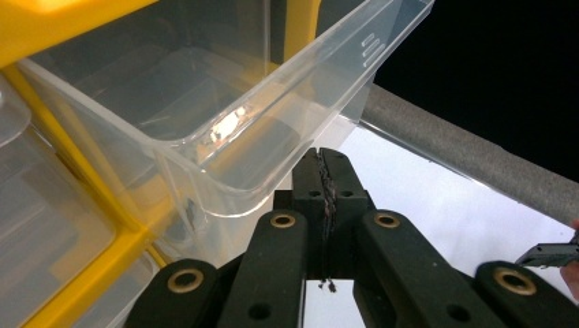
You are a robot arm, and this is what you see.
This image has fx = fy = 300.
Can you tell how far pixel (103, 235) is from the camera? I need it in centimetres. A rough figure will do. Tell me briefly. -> Pixel (103, 235) sits 11 cm from the camera.
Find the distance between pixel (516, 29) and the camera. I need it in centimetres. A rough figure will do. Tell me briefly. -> Pixel (516, 29) sits 89 cm from the camera.
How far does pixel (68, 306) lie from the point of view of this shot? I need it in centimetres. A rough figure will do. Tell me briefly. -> Pixel (68, 306) is at a depth of 11 cm.
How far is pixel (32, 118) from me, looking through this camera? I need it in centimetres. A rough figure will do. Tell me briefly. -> The z-distance from the camera to pixel (32, 118) is 7 cm.
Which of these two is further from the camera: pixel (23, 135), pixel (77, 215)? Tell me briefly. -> Comparing pixel (77, 215) and pixel (23, 135), the more distant object is pixel (77, 215).
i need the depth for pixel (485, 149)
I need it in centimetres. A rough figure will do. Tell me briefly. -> Pixel (485, 149) appears at a camera distance of 124 cm.
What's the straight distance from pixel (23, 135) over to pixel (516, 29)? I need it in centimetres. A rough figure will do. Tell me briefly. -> A string stretched from pixel (23, 135) to pixel (516, 29) would measure 118 cm.
